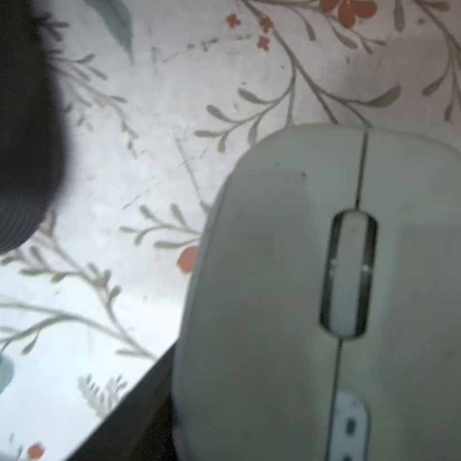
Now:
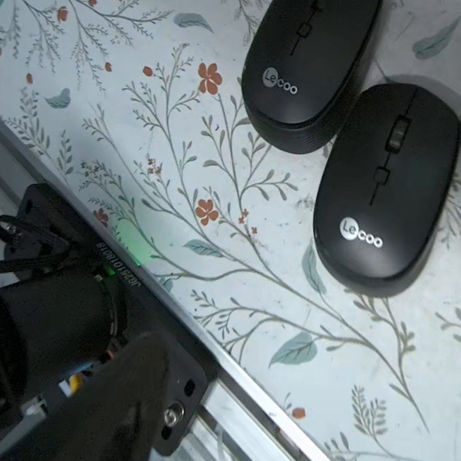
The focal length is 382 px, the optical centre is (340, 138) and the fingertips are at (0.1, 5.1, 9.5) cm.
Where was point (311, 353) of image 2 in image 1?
[8, 369]
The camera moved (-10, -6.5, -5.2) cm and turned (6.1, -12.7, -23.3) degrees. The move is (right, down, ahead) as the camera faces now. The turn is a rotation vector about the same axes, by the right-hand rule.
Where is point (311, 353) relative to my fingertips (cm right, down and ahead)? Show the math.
In image 1: (8, 369)
Lens distortion: small
Corrected for the turn = (8, 369) rotated by (-6.1, 12.7, 23.3) degrees = (62, 262)
Parallax in x = 62 − 311 = -249 px
Pixels from centre = 62 − 340 = -278 px
Depth = (focal length × move right − pixels from centre × move ahead) ÷ parallax = (382 × (-10) − (-278) × (-5.2)) ÷ (-249) = (-3820 − 1445.6) ÷ (-249) = -5265.6 ÷ (-249) = 21.1 cm
Right of the camera ≈ -1.6 cm
Down from the camera ≈ 11.1 cm
From the fingertips = (right, down, depth) − fingertips = (-1.6, 11.1, 21.1) − (0.1, 5.1, 9.5) = (-1.7, 6.0, 11.6) cm
Between the fingers? no
